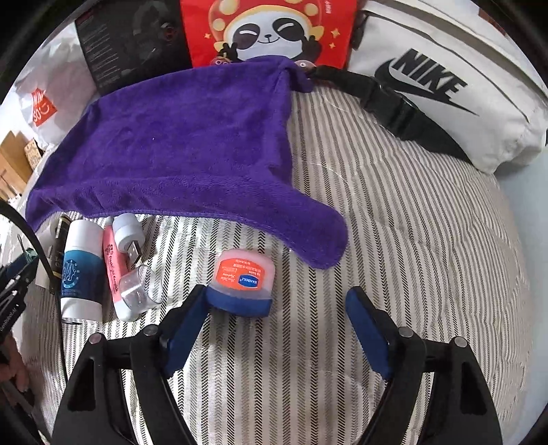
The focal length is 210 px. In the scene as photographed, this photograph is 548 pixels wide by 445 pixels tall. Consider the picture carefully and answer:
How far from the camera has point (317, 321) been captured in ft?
0.37

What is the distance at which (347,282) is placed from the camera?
0.405ft

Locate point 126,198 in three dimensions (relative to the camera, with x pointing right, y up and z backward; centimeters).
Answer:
(-10.9, 2.5, -12.1)

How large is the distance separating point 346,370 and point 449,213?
163 mm

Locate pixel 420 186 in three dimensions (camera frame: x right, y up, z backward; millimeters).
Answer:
(132, 43, -160)

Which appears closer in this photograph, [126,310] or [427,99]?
[126,310]

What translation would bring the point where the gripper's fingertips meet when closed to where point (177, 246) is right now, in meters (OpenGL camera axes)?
(-0.071, 0.027, -0.004)

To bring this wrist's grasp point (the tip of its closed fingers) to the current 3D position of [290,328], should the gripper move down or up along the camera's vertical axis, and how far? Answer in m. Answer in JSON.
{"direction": "down", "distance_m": 0.018}

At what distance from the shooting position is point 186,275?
125 mm

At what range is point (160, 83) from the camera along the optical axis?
208 millimetres

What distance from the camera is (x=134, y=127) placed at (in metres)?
0.20

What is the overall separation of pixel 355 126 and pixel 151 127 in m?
0.23

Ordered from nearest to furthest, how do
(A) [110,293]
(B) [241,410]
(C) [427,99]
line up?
(B) [241,410] → (A) [110,293] → (C) [427,99]

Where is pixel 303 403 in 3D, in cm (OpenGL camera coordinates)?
(1.4, -9.7, -9.1)

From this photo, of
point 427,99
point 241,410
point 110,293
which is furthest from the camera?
point 427,99

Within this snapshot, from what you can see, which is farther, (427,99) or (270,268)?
(427,99)

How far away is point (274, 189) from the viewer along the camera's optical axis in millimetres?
108

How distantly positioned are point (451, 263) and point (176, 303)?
207 mm

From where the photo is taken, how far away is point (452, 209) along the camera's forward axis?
0.15 metres

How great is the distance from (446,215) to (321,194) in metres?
0.12

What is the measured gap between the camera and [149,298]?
0.383 feet

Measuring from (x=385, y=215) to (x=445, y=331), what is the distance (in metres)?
0.10

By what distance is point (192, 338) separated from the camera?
79 millimetres

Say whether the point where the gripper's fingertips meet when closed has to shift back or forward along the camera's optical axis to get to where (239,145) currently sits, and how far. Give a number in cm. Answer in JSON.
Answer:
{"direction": "forward", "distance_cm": 3.9}

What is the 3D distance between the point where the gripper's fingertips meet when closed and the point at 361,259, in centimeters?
5.6

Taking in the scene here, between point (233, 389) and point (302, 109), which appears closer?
point (233, 389)

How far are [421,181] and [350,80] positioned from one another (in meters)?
0.17
